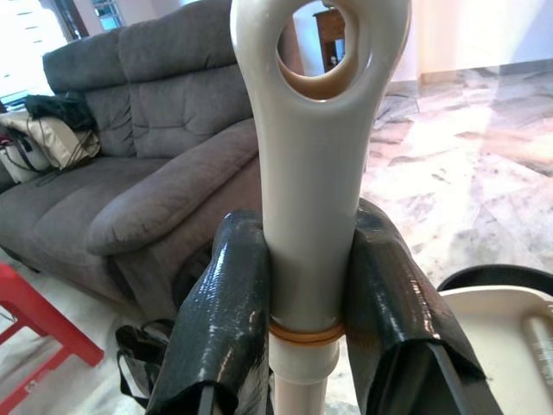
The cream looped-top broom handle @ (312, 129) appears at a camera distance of 6.1 centimetres.
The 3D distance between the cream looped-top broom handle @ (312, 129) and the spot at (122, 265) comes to 100.0 centimetres.
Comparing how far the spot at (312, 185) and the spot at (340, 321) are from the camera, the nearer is the spot at (312, 185).
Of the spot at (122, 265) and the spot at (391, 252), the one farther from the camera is the spot at (122, 265).
